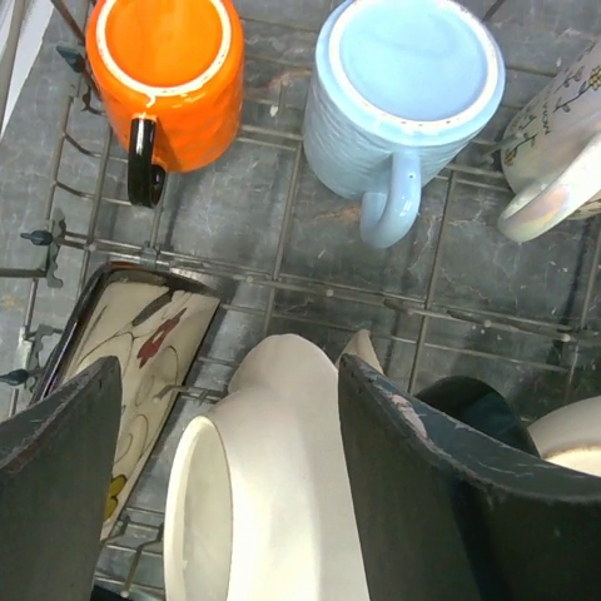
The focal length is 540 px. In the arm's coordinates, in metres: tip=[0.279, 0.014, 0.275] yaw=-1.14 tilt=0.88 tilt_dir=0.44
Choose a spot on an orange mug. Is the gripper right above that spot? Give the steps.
Orange mug: at (165, 44)
Going straight down, the gripper lands at: (237, 326)
Error right in the image ~ -0.035 m
Error up in the image ~ 0.152 m
Image right, in the arm's axes = (cos(yaw), sin(yaw)) = (cos(-1.14), sin(-1.14)) = (0.418, -0.909)
Image up, in the arm's axes = (-sin(yaw), cos(yaw)) = (0.909, 0.418)
Move = error right * image right + error up * image up = -0.035 * (0.418, -0.909) + 0.152 * (0.909, 0.418) = (0.124, 0.095) m
Target = tip + move = (0.279, 0.014) + (0.124, 0.095) = (0.403, 0.109) m
Distance to move = sqrt(0.124**2 + 0.095**2) = 0.156 m
Lined up (within 0.02 m)? 0.156 >= 0.02, so no
